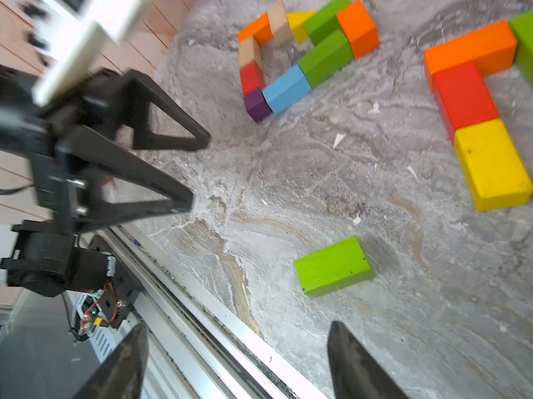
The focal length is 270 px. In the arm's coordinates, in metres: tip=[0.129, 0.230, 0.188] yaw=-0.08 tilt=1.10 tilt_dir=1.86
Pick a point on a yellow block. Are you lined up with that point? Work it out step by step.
Yellow block: at (497, 177)
Spot straight below the gripper: (365, 346)
Offset right in the image ≈ 0.119 m
Offset up in the image ≈ 0.100 m
Image right, in the arm's axes = (cos(yaw), sin(yaw)) = (cos(-0.08), sin(-0.08)) = (0.997, -0.080)
Image up, in the arm's axes = (-sin(yaw), cos(yaw)) = (0.080, 0.997)
Move = offset right · image right + offset up · image up = 0.119 · (0.997, -0.080) + 0.100 · (0.080, 0.997) = (0.127, 0.090) m
New position = tip + move = (0.129, 0.230) + (0.127, 0.090) = (0.256, 0.320) m
Distance to move = √(0.127² + 0.090²) = 0.156 m
Lined up (within 0.02 m)? 0.156 ≥ 0.02, so no
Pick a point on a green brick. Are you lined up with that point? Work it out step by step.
Green brick: at (325, 60)
Spot straight below the gripper: (365, 346)
Offset right in the image ≈ 0.023 m (measured in the arm's xy plane; from this camera angle, the point appears left of the landing spot)
Offset up in the image ≈ 0.293 m
Image right, in the arm's axes = (cos(yaw), sin(yaw)) = (cos(-0.08), sin(-0.08)) = (0.997, -0.080)
Image up, in the arm's axes = (-sin(yaw), cos(yaw)) = (0.080, 0.997)
Move = offset right · image right + offset up · image up = 0.023 · (0.997, -0.080) + 0.293 · (0.080, 0.997) = (0.046, 0.290) m
New position = tip + move = (0.129, 0.230) + (0.046, 0.290) = (0.175, 0.520) m
Distance to move = √(0.046² + 0.290²) = 0.294 m
Lined up (within 0.02 m)? 0.294 ≥ 0.02, so no
